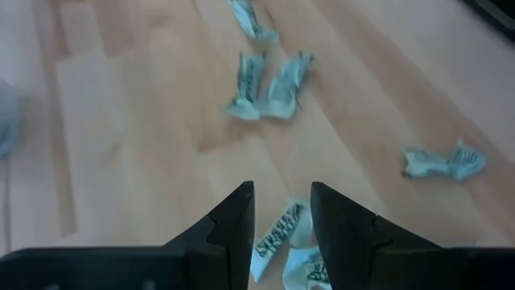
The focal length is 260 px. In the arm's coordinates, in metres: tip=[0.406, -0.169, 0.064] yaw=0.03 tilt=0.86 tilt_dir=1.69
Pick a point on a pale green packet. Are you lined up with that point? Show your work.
Pale green packet: pixel (276, 104)
Where the gripper would land if lowered straight down: (285, 214)
Offset right in the picture ~ -0.003 m
Offset up in the picture ~ 0.073 m
Picture right, in the arm's axes = (cos(yaw), sin(yaw)) = (cos(0.03), sin(0.03)) = (1.000, 0.030)
Picture up, in the arm's axes = (-sin(yaw), cos(yaw)) = (-0.030, 1.000)
Move = offset right * picture right + offset up * picture up = -0.003 * (1.000, 0.030) + 0.073 * (-0.030, 1.000) = (-0.005, 0.073) m
Goal = tip + move = (0.406, -0.169) + (-0.005, 0.073) = (0.401, -0.096) m
Length of the move = sqrt((-0.005)**2 + 0.073**2) = 0.073 m
Lined up (within 0.02 m)? 0.073 >= 0.02, so no
